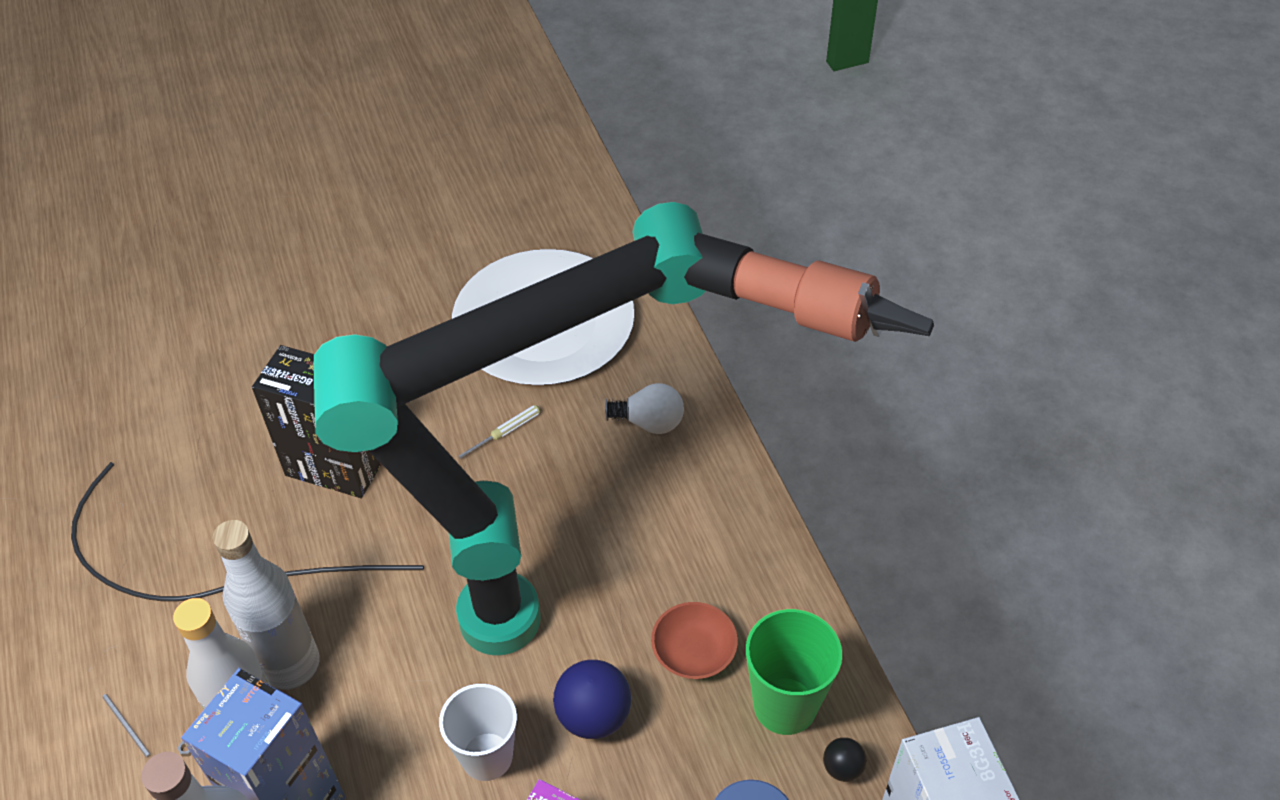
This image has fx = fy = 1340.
Depth check: is the point at [49, 100] in front of the screwdriver near [507, 427] from the camera's point of view? Answer yes or no.
No
Which one is farther, camera-wise: the cup near [480, 730] or the bulb near [649, 408]?
The bulb
Tell me if the point at [1066, 368] is beyond 5m from the camera. Answer yes or no.
No
